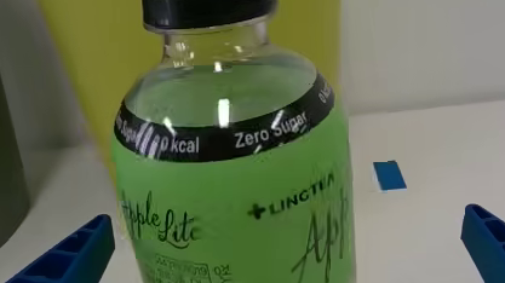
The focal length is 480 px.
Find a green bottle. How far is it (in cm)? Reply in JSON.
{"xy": [235, 179], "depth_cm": 9.9}
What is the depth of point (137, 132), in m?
0.105
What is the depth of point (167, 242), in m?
0.106
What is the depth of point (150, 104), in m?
0.106
